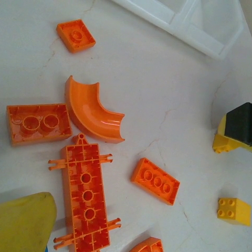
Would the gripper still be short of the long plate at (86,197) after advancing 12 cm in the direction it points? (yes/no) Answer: no
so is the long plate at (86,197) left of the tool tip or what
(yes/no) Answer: yes
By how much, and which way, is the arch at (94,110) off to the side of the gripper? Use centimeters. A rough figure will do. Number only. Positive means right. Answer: -7
